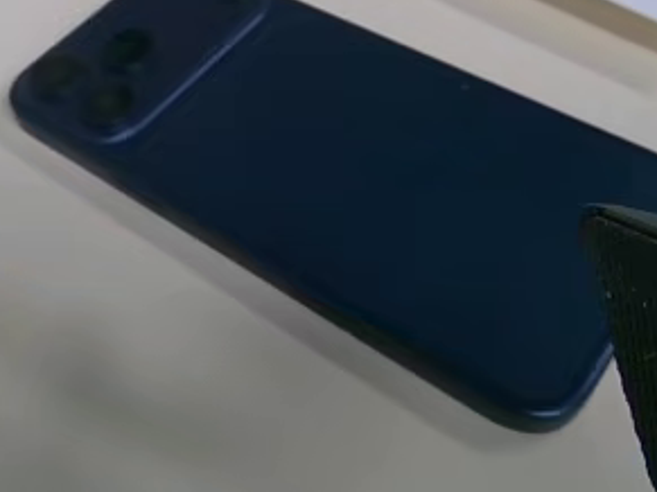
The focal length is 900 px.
<question>How far is pixel column 333, row 152 from me, looking through this camera (cm)?</question>
<answer>20.4</answer>
<question>camera to pixel column 547, row 179 longer than camera to pixel column 195, row 1?</question>
<answer>No</answer>
<question>In this image, is pixel column 71, row 172 over 10 centimetres away from the camera?</question>
<answer>Yes</answer>
<question>Determine the distance from pixel column 195, row 1 to pixel column 217, row 127. Answer in cm.</question>
<answer>4.6</answer>
<question>What's the 3D distance pixel column 71, row 172 to pixel column 622, row 177 (cm)?</question>
<answer>12.8</answer>
